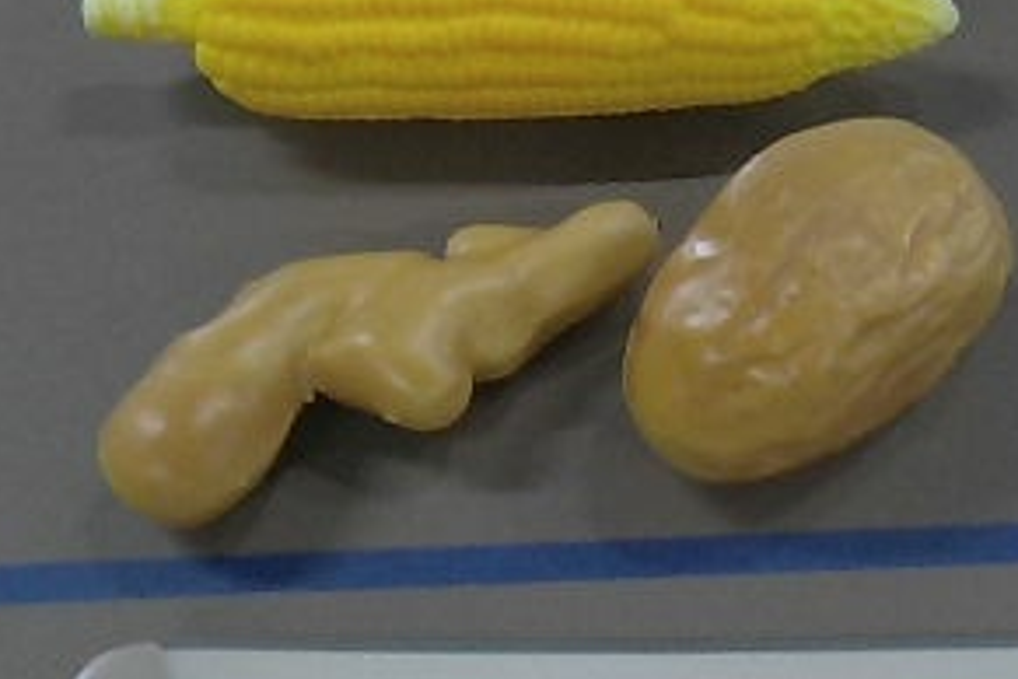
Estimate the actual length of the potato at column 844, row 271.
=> 8.9 cm
